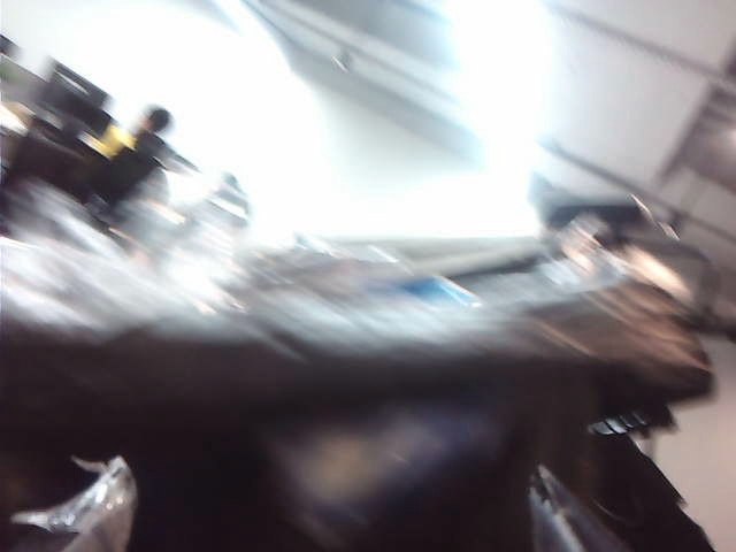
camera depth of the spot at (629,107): 301 cm
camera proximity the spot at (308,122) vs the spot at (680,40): the spot at (680,40)
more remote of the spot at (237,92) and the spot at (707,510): the spot at (237,92)
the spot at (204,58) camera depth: 554 cm
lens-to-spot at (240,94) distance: 573 cm
